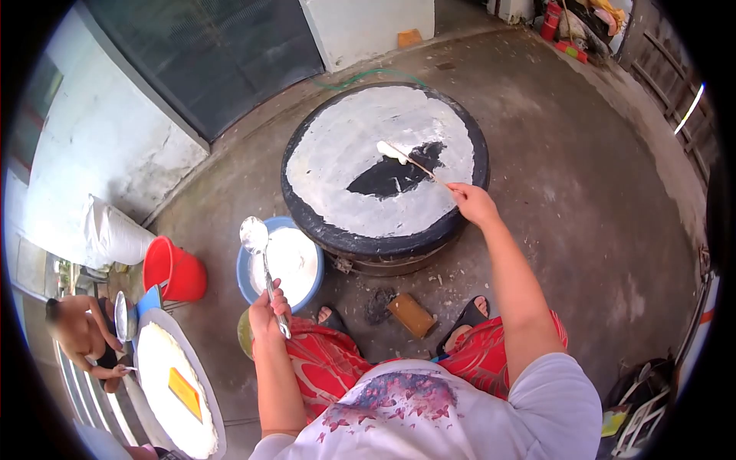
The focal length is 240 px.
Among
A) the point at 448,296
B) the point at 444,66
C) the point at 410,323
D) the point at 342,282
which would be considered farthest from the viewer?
the point at 444,66

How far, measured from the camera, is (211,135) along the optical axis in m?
1.116

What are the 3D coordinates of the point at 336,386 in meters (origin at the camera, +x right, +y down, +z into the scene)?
(-0.060, 0.335, 0.379)

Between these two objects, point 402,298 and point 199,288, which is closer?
point 402,298

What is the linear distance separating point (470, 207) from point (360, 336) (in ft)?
1.862

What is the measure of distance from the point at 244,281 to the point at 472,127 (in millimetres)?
907

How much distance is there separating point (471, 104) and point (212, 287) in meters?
1.545

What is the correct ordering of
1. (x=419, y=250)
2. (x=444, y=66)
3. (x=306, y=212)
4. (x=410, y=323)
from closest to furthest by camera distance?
1. (x=419, y=250)
2. (x=306, y=212)
3. (x=410, y=323)
4. (x=444, y=66)

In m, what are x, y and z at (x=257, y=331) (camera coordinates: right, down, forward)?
(-0.189, 0.198, 0.342)

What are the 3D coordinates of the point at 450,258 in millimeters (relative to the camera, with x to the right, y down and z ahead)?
(290, 144, 774)

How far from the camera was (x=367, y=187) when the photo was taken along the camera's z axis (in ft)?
1.907

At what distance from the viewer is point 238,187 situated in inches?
41.76

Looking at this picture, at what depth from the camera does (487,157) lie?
0.562 m

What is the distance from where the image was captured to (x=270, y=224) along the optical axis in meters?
0.829

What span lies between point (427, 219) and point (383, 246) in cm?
11.8

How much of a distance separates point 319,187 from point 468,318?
0.606 meters

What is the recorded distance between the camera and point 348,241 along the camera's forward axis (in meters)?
0.547

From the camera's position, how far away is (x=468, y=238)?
79.8cm

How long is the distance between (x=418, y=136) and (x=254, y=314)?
1.898 ft

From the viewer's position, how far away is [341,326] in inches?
28.78

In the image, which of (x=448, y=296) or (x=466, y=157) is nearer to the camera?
(x=466, y=157)

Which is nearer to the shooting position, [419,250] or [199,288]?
[419,250]

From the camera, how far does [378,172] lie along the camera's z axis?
1.939 feet
